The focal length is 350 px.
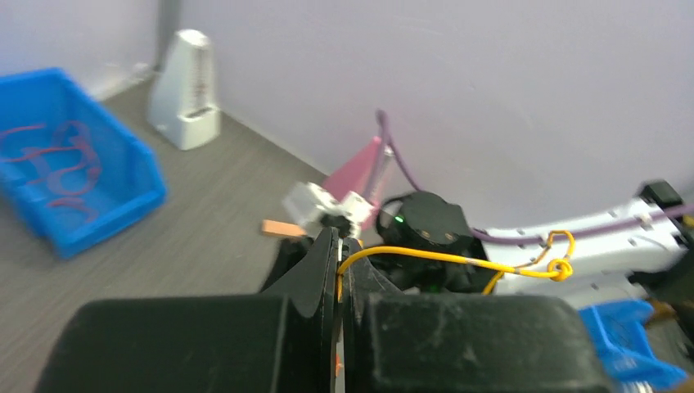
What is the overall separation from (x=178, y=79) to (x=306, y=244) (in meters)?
0.444

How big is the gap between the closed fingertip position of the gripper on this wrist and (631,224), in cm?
35.4

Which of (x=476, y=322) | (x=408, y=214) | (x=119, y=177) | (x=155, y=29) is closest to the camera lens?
(x=476, y=322)

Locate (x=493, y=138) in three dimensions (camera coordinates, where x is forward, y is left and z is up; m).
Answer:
(0.671, -0.280, 0.111)

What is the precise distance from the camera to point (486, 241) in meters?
0.380

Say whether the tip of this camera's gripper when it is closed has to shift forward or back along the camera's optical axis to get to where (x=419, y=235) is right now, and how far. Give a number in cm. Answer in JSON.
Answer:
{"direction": "forward", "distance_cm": 14.0}

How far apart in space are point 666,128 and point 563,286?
0.372m

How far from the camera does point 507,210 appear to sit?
75.5 centimetres

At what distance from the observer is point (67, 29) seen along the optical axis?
1.804 ft

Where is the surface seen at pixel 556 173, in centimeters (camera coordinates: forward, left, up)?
(67.2, -40.0, 4.5)

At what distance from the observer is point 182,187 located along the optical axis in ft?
2.020

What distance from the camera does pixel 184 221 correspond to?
22.73 inches

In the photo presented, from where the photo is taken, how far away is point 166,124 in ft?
2.124

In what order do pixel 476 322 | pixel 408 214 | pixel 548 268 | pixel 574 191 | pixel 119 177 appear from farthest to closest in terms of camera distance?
1. pixel 574 191
2. pixel 119 177
3. pixel 548 268
4. pixel 408 214
5. pixel 476 322

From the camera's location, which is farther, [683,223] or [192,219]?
[192,219]

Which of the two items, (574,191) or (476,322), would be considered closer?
(476,322)

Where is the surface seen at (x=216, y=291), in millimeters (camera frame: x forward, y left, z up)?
(530, 196, -141)

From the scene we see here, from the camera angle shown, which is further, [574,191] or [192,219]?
[574,191]

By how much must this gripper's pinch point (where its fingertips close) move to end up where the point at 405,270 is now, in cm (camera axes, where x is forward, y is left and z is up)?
(17.8, -5.7, -4.9)

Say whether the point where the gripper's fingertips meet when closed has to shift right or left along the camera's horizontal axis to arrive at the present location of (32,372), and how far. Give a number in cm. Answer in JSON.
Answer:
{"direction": "left", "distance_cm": 34.6}

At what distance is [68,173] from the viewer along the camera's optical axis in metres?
0.535

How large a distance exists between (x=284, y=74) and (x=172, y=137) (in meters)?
0.255

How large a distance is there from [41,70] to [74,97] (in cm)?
5.2

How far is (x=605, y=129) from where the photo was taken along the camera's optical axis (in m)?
0.598

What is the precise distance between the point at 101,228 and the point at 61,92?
0.760 ft

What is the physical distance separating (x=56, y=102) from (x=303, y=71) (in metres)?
0.413

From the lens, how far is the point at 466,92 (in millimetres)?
636
